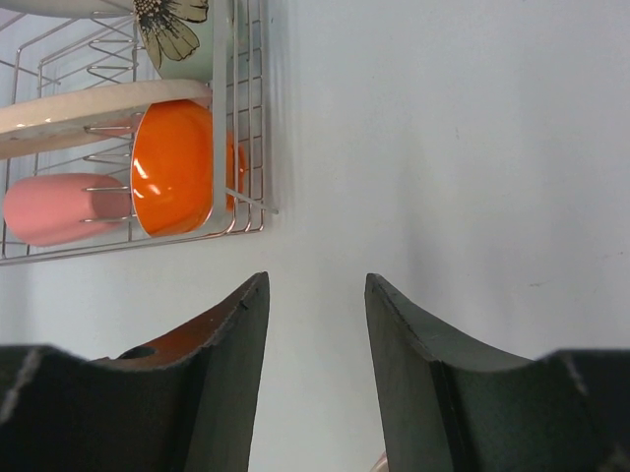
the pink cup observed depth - 36.7 cm
